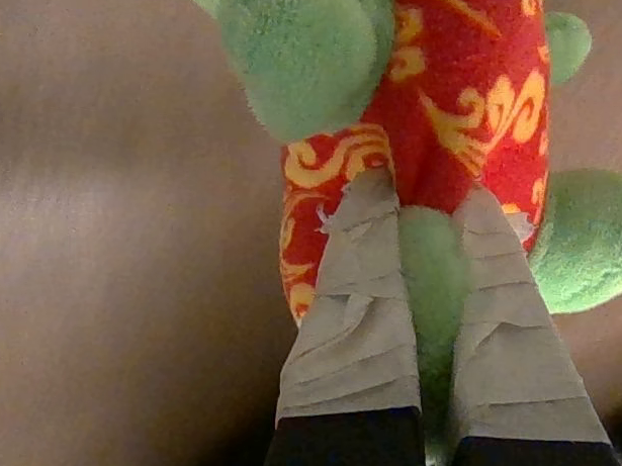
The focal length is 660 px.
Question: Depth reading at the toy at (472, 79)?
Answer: 13.1 centimetres

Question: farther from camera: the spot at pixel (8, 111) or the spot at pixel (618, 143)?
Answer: The spot at pixel (618, 143)

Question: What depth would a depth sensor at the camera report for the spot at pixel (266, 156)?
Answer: 53.5 centimetres

